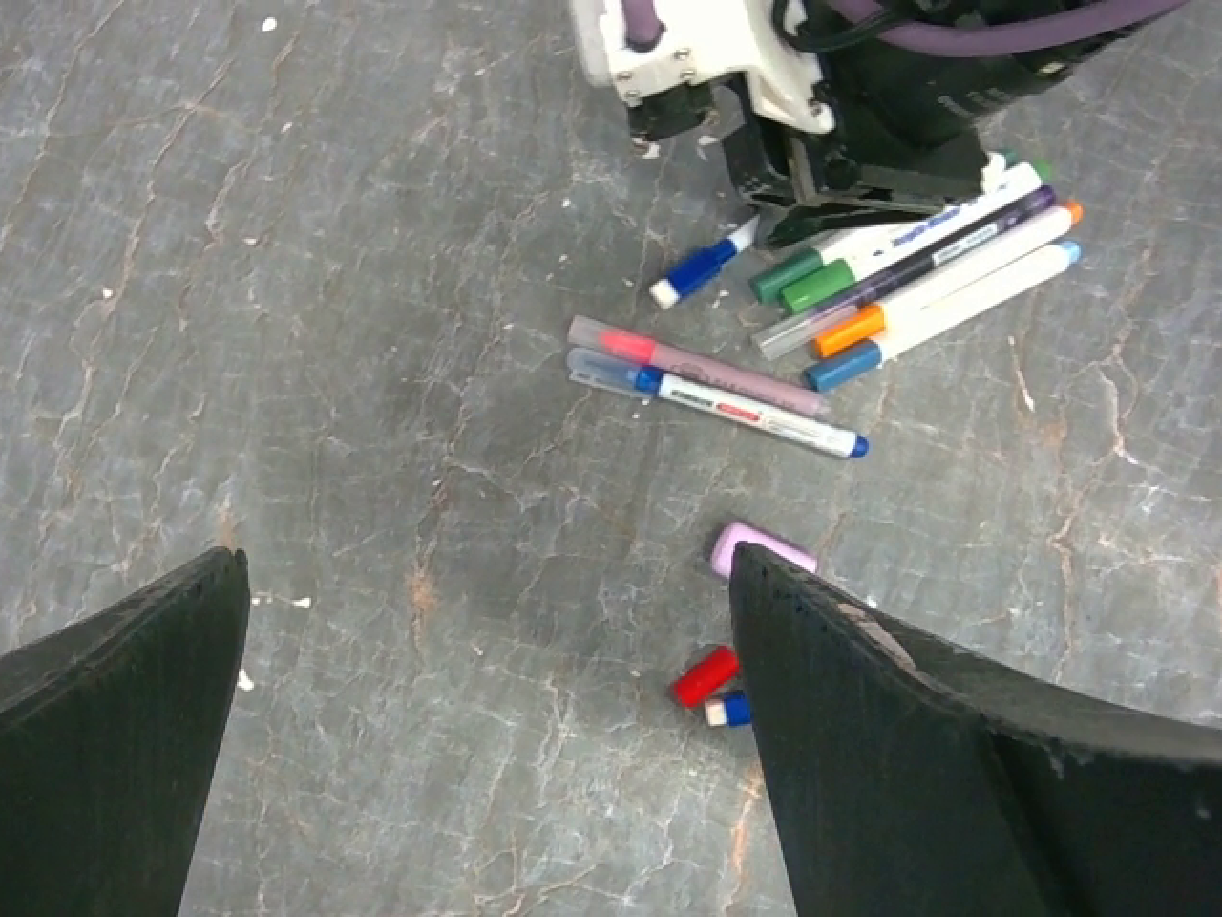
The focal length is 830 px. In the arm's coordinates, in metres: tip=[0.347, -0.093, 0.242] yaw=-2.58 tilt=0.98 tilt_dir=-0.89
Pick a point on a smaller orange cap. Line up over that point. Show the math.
Smaller orange cap: at (867, 323)
Spot straight below the gripper: (579, 544)
Gap right in the picture: about 0.127 m
Gap up in the picture: about 0.094 m
Picture right, in the arm's axes = (cos(yaw), sin(yaw)) = (cos(-2.58), sin(-2.58)) = (-0.846, -0.533)
Picture up, in the arm's axes = (-sin(yaw), cos(yaw)) = (0.533, -0.846)
Move = gap right * picture right + gap up * picture up = 0.127 * (-0.846, -0.533) + 0.094 * (0.533, -0.846) = (-0.057, -0.147) m
New position = tip + move = (0.347, -0.093) + (-0.057, -0.147) = (0.290, -0.240) m
Length of the move = sqrt((-0.057)^2 + (-0.147)^2) = 0.158 m
Lined up already (within 0.02 m)? 0.158 >= 0.02, so no
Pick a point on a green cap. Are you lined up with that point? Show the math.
Green cap: at (800, 266)
Spot straight below the gripper: (579, 544)
Gap right in the picture: about 0.099 m
Gap up in the picture: about 0.121 m
Picture right, in the arm's axes = (cos(yaw), sin(yaw)) = (cos(-2.58), sin(-2.58)) = (-0.846, -0.533)
Picture up, in the arm's axes = (-sin(yaw), cos(yaw)) = (0.533, -0.846)
Move = gap right * picture right + gap up * picture up = 0.099 * (-0.846, -0.533) + 0.121 * (0.533, -0.846) = (-0.019, -0.155) m
New position = tip + move = (0.347, -0.093) + (-0.019, -0.155) = (0.328, -0.248) m
Length of the move = sqrt((-0.019)^2 + (-0.155)^2) = 0.156 m
Lined up (within 0.02 m)? 0.156 >= 0.02, so no
